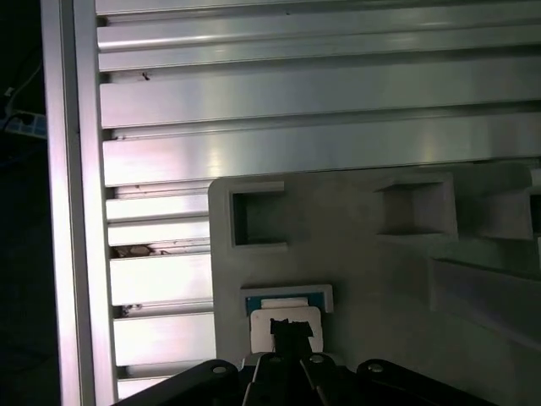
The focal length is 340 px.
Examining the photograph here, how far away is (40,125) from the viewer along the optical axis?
1.022 m

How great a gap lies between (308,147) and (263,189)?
61mm

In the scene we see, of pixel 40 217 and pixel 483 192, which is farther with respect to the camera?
pixel 40 217

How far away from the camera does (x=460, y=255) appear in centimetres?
22.1

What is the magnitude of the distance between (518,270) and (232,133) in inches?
8.39

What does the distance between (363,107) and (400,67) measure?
39mm

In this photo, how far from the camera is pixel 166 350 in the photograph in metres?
0.221

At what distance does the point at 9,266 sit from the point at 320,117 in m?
1.168

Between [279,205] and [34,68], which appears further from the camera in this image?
[34,68]

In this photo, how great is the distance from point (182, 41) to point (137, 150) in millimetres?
81

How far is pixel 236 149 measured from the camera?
0.225 metres

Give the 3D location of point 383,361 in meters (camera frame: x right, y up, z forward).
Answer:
(0.038, -0.052, 0.111)

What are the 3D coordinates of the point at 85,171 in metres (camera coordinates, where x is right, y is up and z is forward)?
(-0.124, 0.024, 0.224)

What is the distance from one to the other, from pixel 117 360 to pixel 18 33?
1.272 meters

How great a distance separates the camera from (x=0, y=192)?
1018mm

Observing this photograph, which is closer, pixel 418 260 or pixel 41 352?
pixel 418 260

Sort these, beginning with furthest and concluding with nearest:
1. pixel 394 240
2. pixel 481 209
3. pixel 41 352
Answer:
pixel 41 352 > pixel 481 209 > pixel 394 240

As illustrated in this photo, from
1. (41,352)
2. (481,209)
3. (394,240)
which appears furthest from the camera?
(41,352)

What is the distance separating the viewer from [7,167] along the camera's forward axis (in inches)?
40.22

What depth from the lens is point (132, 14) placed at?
0.229 metres

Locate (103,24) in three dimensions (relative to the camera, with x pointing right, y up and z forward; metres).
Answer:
(-0.116, 0.127, 0.230)

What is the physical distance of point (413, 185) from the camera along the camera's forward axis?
0.193 metres

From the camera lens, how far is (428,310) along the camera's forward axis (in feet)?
0.717
